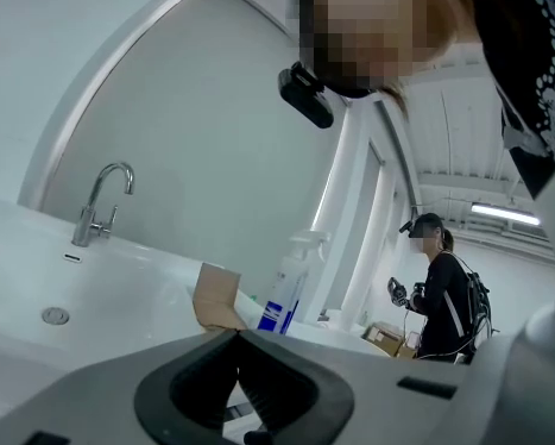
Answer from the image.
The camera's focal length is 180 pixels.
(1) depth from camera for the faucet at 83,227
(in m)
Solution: 0.313 m, roughly.
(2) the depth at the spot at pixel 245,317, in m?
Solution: 0.401 m.
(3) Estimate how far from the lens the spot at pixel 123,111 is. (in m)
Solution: Close to 0.513 m.
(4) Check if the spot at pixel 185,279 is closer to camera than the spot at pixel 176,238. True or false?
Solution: True.
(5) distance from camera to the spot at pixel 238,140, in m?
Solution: It's about 0.904 m away.
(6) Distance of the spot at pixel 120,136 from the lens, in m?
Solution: 0.523 m from the camera.
